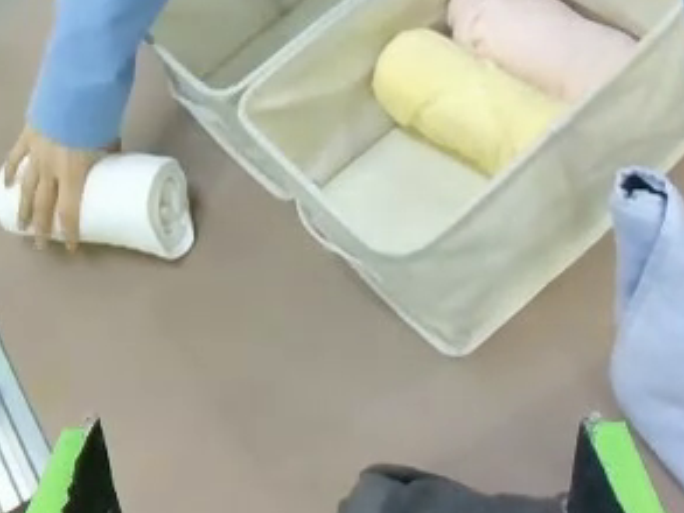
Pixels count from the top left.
How far does the spot at <134, 29> sit from the spot at <169, 150> in inches? 6
Figure out the depth difference between the spot at <250, 269> and the closer spot at <540, 31>
Use inches. 4
which is deeper the spot at <169, 150> or the spot at <134, 29> spot at <169, 150>
Depth to the spot at <64, 173>, please. Use inches. 29
I'm wondering how far the spot at <540, 31> is from the spot at <262, 171>. Use inches. 11
Is the spot at <87, 192> less than 40 inches from the camera? Reply YES or NO. YES
The spot at <87, 192> and the spot at <64, 173>: distance in inches? 1
please estimate depth for the spot at <262, 171>
Use inches. 30
